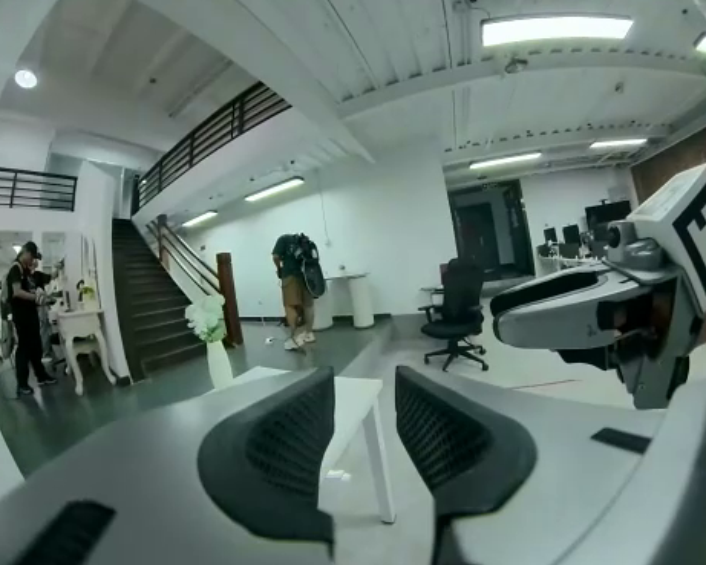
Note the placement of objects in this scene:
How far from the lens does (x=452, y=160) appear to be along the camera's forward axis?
338.0cm

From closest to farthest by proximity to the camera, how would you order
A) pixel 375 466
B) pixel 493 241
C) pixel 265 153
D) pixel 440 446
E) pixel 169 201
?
pixel 440 446 < pixel 375 466 < pixel 265 153 < pixel 169 201 < pixel 493 241

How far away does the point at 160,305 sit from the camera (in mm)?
2850

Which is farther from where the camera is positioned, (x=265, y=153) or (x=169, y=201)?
(x=169, y=201)

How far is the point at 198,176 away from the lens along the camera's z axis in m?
3.056

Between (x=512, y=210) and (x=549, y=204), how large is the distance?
82.5cm

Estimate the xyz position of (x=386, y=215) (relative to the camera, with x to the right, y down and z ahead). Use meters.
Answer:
(0.487, -0.971, 3.210)

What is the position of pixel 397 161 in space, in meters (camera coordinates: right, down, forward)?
(0.651, -1.772, 3.064)

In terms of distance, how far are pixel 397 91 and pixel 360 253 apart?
2193 mm

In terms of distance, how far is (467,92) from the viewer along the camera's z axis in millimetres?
1843

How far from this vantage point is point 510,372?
1.819m

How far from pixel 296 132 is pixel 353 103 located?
756 millimetres

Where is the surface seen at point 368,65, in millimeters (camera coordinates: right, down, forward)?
(118, -1869, 1484)

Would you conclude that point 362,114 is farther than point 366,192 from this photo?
No

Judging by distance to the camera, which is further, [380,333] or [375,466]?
[380,333]

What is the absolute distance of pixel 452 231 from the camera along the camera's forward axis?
2931 mm

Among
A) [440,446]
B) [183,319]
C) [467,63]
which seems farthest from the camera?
[183,319]

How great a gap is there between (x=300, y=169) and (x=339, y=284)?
6.589 ft

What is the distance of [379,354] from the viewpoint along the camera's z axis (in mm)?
2734

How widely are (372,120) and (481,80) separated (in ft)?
4.288

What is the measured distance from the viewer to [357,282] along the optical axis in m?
3.123

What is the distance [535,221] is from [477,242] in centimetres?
137.2

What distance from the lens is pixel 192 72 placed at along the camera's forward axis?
2.376m
